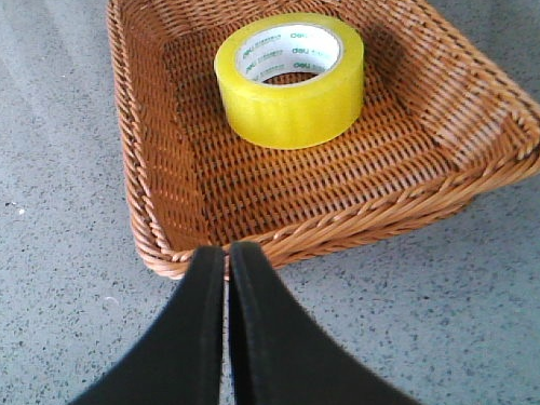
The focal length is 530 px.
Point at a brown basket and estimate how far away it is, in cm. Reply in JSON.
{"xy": [447, 132], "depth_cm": 35.7}
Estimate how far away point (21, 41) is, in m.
0.587
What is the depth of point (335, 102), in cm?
36.2
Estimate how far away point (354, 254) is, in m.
0.330
